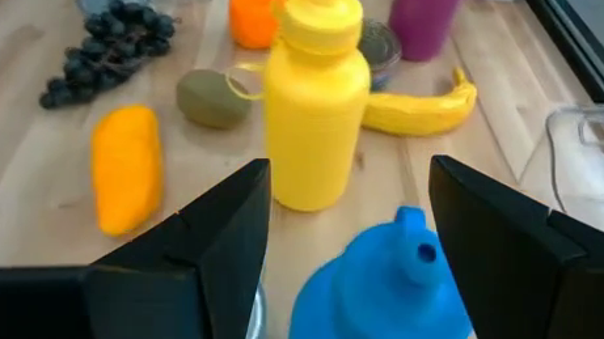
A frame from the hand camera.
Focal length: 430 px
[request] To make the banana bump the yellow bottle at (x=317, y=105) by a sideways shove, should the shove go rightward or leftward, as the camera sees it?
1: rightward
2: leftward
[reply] 2
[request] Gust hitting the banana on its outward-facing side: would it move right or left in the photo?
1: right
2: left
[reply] 2
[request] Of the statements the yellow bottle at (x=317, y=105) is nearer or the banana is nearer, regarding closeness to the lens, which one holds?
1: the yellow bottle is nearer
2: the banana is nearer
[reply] 1
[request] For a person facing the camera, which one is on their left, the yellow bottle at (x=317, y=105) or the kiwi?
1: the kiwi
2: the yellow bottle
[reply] 2
